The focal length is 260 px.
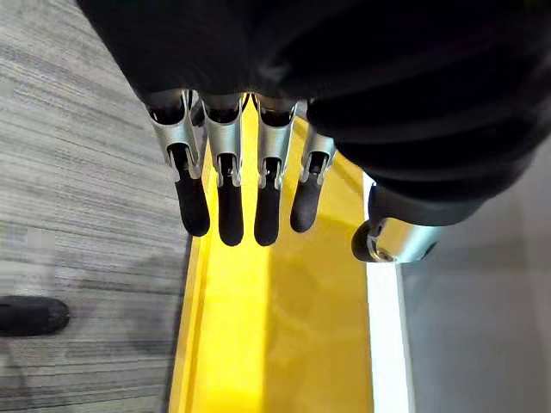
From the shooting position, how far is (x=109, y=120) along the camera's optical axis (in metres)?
0.573

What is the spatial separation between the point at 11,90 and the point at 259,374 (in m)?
0.691

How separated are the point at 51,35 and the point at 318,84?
772 mm

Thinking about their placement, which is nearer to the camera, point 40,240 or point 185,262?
point 40,240

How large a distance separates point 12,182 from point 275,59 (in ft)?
2.043

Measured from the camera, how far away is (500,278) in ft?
1.891

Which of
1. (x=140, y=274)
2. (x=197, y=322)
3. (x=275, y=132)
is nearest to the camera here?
(x=275, y=132)

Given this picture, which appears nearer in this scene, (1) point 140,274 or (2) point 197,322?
(2) point 197,322

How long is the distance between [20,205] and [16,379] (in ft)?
0.954

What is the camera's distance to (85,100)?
0.554 meters

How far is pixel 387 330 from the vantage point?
2.112ft

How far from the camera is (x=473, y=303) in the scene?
0.604 meters

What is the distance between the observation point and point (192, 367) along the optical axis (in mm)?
380

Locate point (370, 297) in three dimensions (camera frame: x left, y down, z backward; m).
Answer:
(-0.213, 0.198, -0.632)

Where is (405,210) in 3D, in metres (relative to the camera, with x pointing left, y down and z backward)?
(-0.046, -0.002, -0.098)

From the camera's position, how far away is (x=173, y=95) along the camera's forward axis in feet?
0.299

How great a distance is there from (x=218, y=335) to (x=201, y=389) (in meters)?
0.072

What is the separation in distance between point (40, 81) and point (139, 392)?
2.122 ft

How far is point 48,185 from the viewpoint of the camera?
19.26 inches

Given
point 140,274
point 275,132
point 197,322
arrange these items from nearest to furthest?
point 275,132, point 197,322, point 140,274

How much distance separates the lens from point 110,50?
6.8 centimetres

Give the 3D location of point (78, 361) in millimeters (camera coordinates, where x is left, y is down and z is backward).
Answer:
(365, 261, -466)
